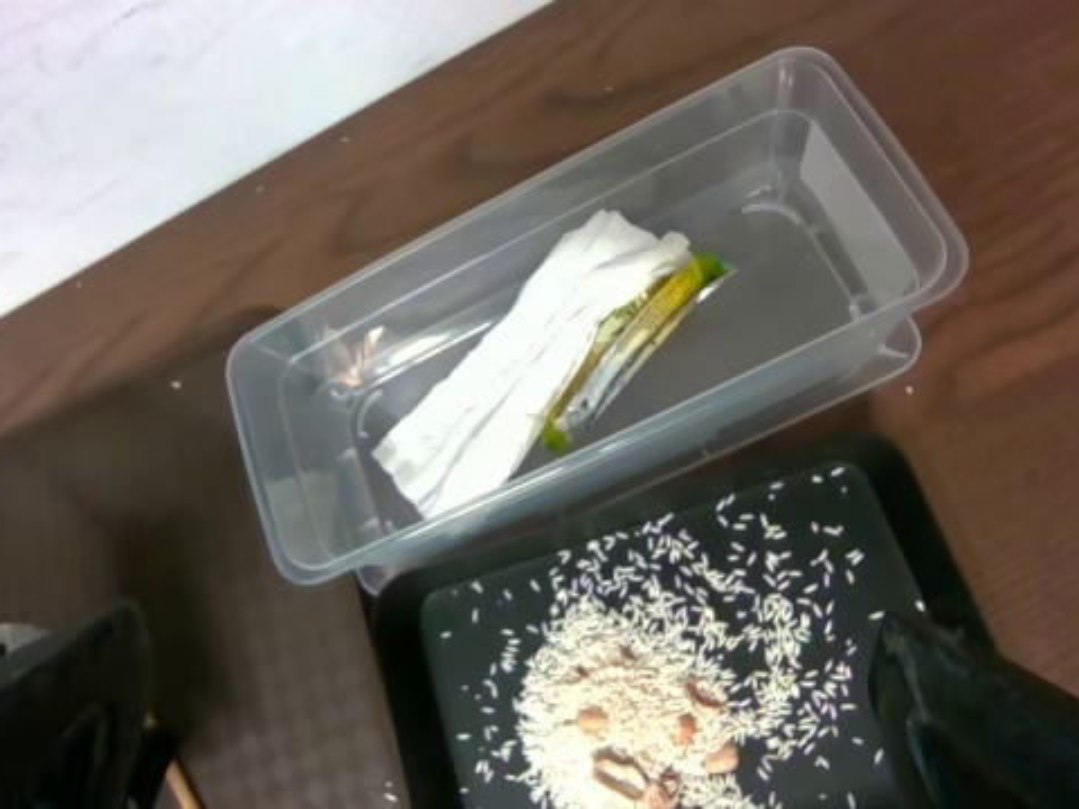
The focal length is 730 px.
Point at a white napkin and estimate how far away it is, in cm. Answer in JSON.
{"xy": [450, 450], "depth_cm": 40.9}
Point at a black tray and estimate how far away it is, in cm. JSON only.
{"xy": [871, 502], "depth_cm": 35.6}
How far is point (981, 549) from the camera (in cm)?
33.9
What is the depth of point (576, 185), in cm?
35.6
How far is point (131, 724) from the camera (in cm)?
9.5
